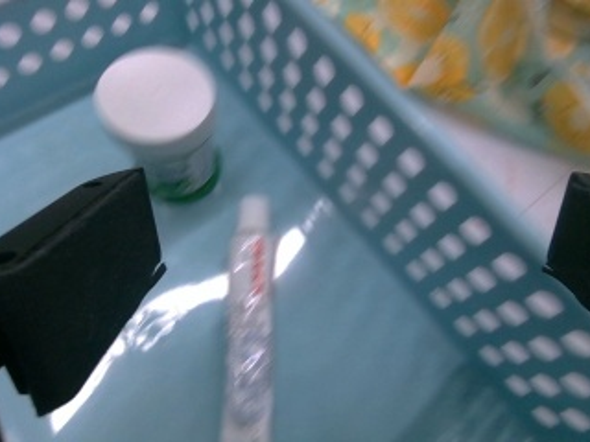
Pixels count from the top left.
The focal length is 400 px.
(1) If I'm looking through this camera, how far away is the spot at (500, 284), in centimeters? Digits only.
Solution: 12.6
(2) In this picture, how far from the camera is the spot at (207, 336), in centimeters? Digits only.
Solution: 17.0
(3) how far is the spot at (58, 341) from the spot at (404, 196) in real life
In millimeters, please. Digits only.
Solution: 112
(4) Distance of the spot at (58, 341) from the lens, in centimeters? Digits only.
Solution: 6.4
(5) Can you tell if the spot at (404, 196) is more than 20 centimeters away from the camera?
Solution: no
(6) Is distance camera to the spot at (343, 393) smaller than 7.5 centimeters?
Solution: no
